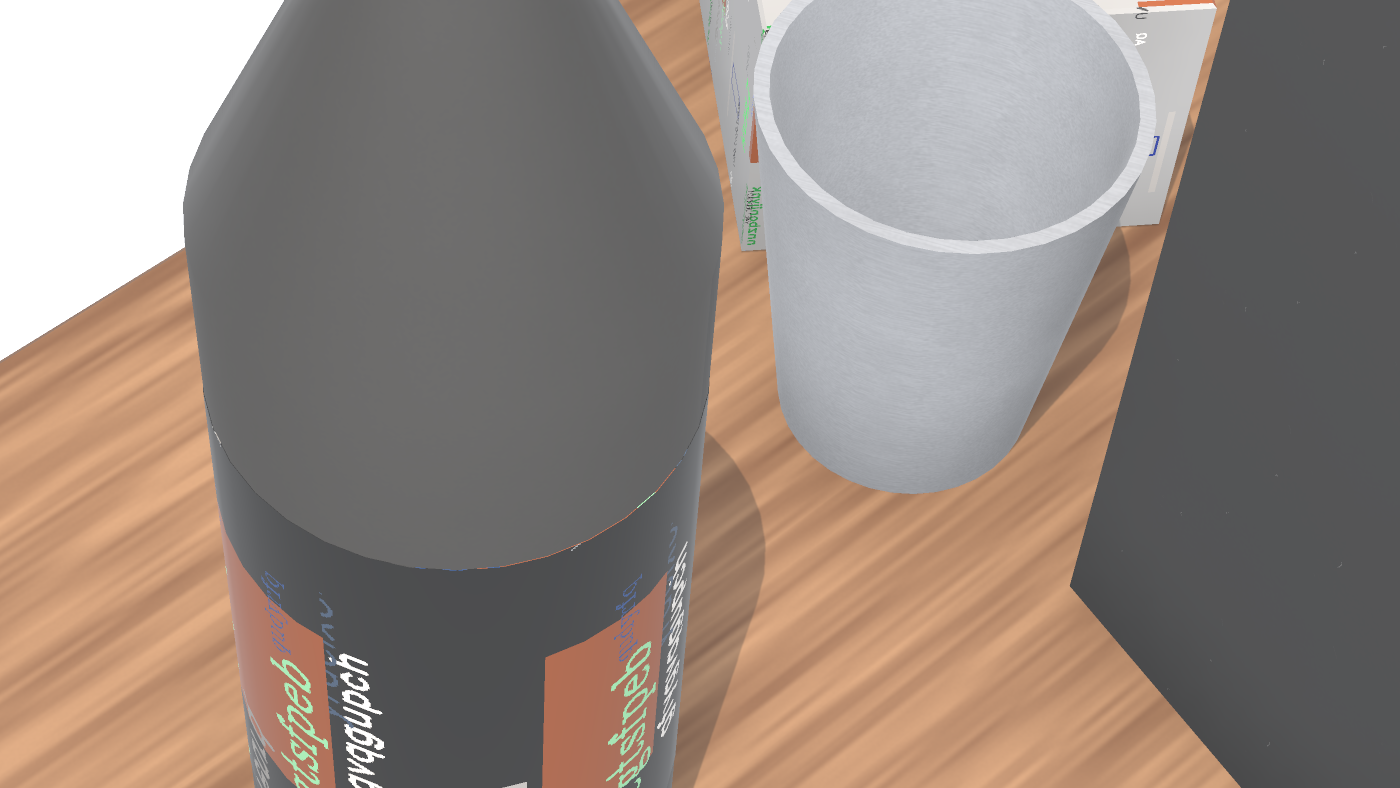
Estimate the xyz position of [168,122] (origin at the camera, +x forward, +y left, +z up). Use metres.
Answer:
(1.878, 0.318, 0.163)

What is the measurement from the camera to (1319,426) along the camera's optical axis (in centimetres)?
52.6

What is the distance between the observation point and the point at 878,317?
0.586m

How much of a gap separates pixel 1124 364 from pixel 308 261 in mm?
290

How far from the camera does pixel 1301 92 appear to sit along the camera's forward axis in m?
0.488

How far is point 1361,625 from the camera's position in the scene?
542mm

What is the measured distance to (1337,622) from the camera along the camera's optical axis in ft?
1.799

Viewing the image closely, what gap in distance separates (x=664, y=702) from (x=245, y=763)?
113 mm

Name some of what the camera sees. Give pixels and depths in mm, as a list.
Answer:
- cup (939, 159): 641 mm

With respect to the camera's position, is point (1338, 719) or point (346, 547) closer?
point (346, 547)

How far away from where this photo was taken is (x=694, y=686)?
0.613m

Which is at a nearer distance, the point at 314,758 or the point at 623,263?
the point at 623,263

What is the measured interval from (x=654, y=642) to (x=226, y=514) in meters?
0.071

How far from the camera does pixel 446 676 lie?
47.2 centimetres

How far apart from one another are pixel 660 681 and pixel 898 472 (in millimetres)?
136

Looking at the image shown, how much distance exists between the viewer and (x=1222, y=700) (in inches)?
23.52

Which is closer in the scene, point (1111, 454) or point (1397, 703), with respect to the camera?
point (1397, 703)

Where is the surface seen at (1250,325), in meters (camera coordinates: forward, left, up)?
(0.530, -0.093, 0.012)
